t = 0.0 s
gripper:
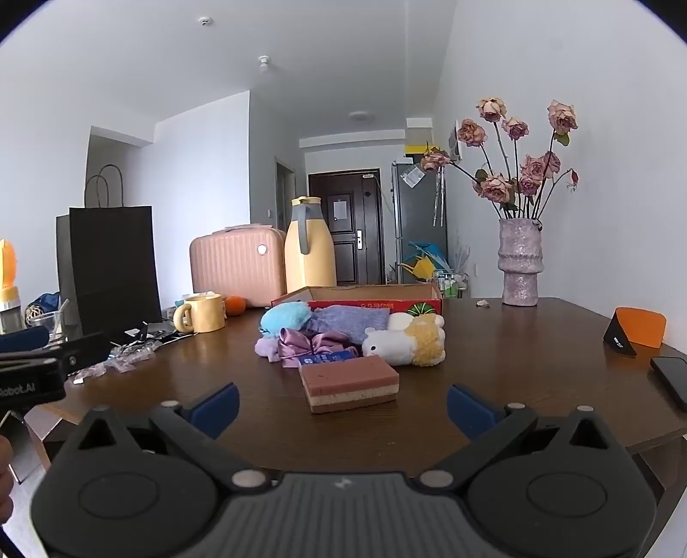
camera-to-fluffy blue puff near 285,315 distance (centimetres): 50
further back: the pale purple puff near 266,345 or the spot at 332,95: spot at 332,95
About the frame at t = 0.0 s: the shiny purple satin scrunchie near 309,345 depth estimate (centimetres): 46
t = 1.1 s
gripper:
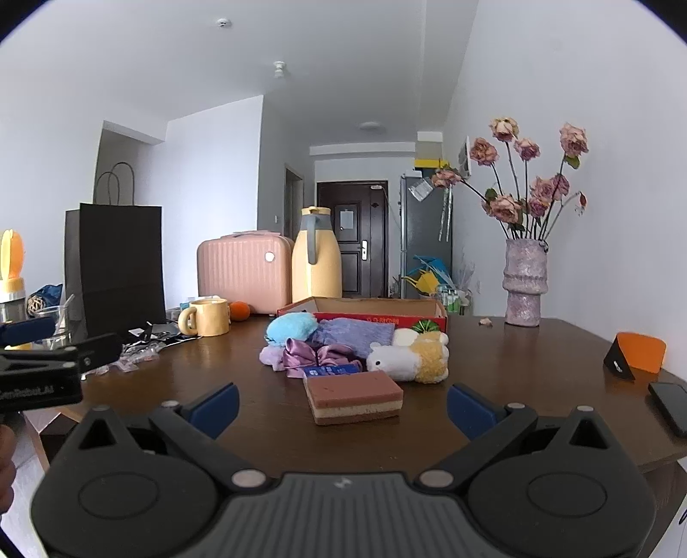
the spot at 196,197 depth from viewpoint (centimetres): 312
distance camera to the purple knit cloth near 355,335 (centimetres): 52
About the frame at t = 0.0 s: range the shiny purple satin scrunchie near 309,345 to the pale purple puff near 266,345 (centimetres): 8
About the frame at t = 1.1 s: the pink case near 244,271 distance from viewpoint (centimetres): 91
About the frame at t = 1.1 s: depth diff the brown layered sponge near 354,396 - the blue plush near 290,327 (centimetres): -17
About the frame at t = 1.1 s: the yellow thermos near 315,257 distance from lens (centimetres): 82
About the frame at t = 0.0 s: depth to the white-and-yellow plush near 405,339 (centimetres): 43
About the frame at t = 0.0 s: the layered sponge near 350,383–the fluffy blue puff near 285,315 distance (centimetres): 21
